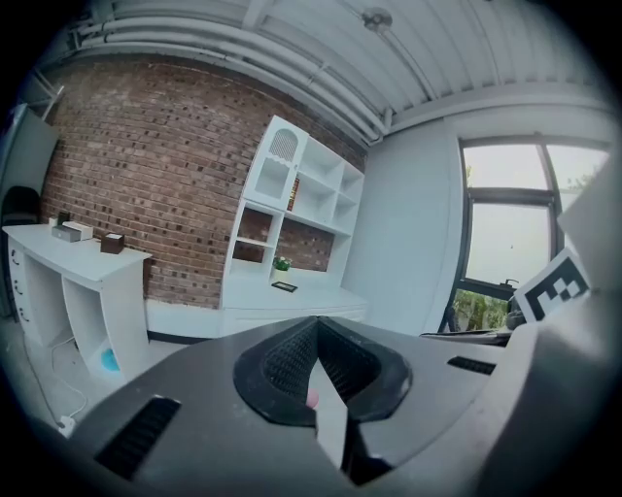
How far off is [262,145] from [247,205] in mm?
420

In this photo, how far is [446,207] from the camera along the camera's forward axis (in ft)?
3.125

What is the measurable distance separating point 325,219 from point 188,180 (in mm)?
1145

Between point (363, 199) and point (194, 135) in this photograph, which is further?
point (363, 199)

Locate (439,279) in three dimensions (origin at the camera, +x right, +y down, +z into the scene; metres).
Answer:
(0.991, 0.248, 0.925)

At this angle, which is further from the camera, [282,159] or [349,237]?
[349,237]

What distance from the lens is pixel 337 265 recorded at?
1.432 metres

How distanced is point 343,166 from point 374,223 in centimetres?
69.9

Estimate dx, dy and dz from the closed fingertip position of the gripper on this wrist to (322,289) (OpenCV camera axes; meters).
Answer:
(0.064, 0.281, 1.019)

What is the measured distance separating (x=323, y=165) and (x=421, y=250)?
119.5 centimetres

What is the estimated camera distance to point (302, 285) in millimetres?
1087

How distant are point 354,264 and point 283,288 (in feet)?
3.295

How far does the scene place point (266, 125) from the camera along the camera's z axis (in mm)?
1072

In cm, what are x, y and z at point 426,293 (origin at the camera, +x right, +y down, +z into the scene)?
(91.5, 37.5, 98.7)

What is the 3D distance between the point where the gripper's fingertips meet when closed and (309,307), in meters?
0.704

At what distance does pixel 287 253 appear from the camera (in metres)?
1.363

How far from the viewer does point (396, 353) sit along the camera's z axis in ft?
0.181

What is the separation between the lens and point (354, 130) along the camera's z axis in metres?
1.430

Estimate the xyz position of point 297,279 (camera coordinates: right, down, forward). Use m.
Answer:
(-0.131, 0.274, 1.243)

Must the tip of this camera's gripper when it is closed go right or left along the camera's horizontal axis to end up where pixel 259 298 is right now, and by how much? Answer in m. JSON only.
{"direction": "left", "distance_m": 0.274}

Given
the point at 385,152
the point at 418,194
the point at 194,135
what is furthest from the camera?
the point at 385,152

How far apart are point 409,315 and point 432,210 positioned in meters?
0.936

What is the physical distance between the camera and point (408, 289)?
110.9 centimetres

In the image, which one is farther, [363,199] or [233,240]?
[363,199]

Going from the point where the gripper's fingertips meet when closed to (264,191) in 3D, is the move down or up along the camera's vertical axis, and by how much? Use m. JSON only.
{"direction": "up", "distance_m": 0.434}

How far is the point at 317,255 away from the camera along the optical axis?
154.7 centimetres

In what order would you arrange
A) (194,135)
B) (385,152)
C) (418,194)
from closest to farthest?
1. (194,135)
2. (418,194)
3. (385,152)
